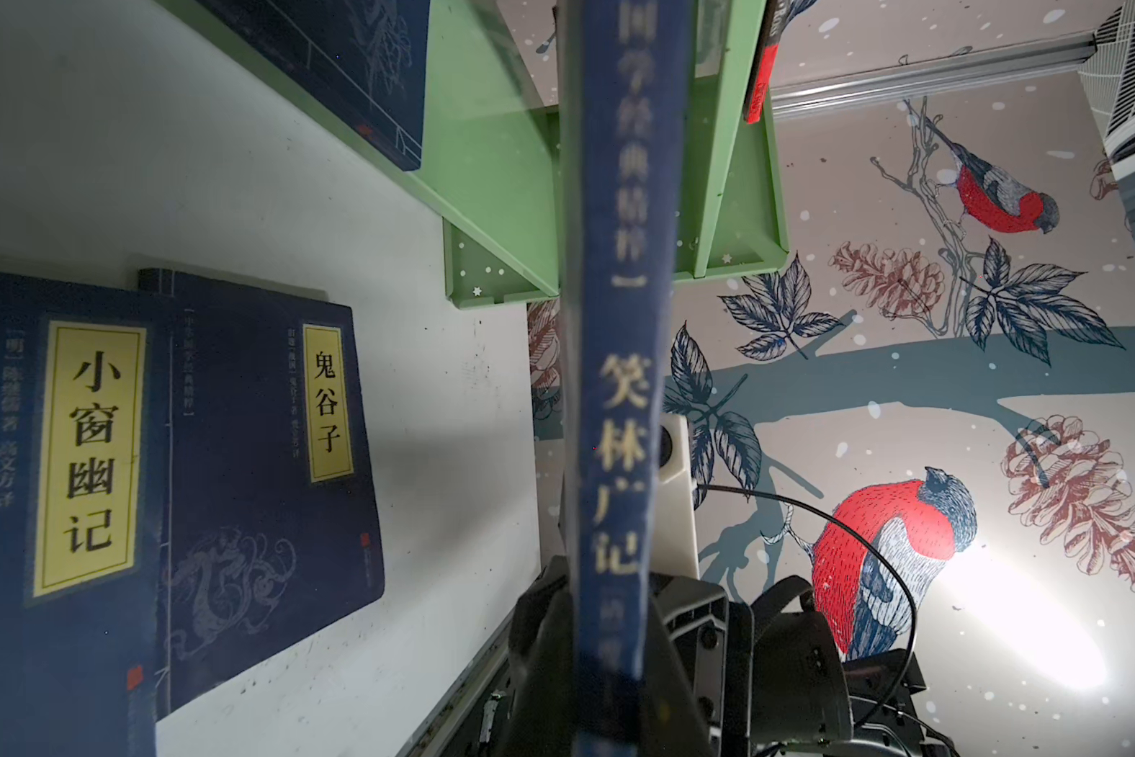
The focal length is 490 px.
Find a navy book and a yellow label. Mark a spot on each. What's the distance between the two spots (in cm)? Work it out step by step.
Navy book: pixel (273, 531), depth ≈ 26.4 cm
Yellow label: pixel (95, 357), depth ≈ 19.1 cm
Gap in the image plane ≈ 9.4 cm
Depth gap = 26.4 − 19.1 = 7.3 cm
Distance = √(gap in the image plane² + depth gap²) = √(9.4² + 7.3²) = 11.9 cm
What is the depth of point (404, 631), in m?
0.397
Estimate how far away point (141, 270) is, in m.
0.224
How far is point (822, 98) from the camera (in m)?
0.831
